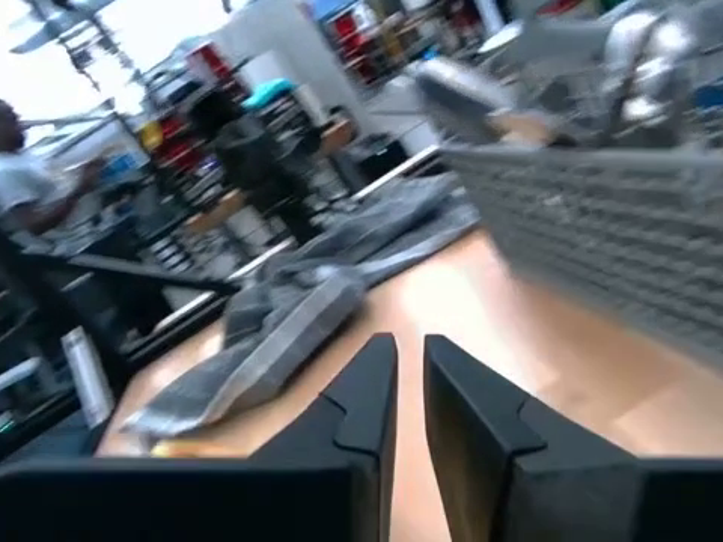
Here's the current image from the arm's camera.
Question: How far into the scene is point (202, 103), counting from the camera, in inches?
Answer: 22 in

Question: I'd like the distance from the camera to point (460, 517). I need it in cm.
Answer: 9 cm

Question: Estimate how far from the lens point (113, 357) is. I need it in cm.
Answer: 74 cm

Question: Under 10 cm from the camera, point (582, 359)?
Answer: No

